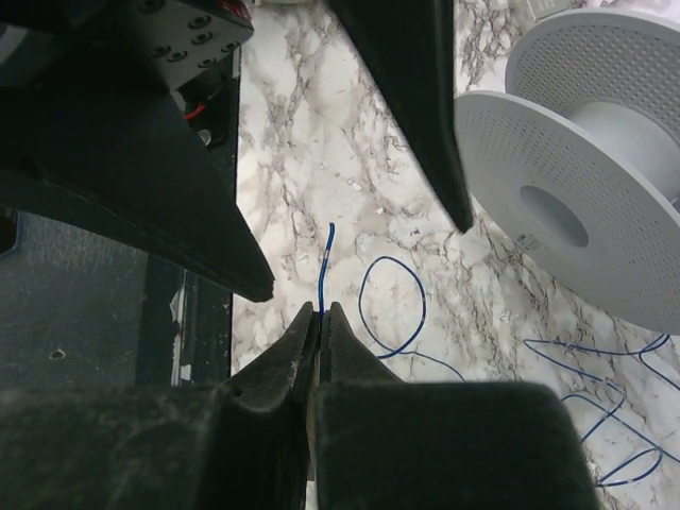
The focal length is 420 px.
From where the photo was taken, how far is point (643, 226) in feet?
0.629

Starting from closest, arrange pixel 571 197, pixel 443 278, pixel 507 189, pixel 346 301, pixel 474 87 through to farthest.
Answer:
pixel 571 197 < pixel 507 189 < pixel 443 278 < pixel 346 301 < pixel 474 87

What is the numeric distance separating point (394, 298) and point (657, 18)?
27.1 cm

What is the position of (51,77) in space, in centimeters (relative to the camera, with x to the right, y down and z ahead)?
(-7.2, -4.5, 10.1)

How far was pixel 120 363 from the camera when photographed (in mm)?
487

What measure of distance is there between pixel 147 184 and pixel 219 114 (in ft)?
1.633

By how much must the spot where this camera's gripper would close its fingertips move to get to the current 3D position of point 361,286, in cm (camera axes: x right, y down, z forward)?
(2.4, 0.8, 26.4)

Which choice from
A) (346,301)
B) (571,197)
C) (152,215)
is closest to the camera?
(152,215)

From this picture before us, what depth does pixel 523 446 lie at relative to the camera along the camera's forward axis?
0.098 feet

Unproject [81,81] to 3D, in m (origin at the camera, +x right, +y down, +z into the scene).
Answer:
(-0.069, -0.047, 0.109)

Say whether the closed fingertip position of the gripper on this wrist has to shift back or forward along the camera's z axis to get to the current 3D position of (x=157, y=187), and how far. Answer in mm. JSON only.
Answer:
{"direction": "back", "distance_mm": 30}

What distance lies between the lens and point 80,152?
0.101 m

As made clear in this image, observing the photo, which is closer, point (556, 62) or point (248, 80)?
point (556, 62)

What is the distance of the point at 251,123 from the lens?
21.43 inches

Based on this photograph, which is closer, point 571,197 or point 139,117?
point 139,117

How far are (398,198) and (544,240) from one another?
161 mm

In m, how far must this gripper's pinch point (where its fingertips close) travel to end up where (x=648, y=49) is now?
0.201

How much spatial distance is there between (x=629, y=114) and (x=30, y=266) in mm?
739

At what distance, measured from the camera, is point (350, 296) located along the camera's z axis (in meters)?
0.413

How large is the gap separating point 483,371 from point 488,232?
126mm

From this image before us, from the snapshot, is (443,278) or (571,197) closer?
(571,197)

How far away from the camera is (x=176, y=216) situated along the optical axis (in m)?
0.121

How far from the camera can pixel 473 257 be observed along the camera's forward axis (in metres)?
0.382

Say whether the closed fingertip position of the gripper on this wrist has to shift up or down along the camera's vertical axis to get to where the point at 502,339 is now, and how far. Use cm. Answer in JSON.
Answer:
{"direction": "down", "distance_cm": 4.9}

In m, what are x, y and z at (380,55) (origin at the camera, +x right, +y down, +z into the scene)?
(0.007, -0.036, 0.075)

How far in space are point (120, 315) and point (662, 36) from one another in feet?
1.834

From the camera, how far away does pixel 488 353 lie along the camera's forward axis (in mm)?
351
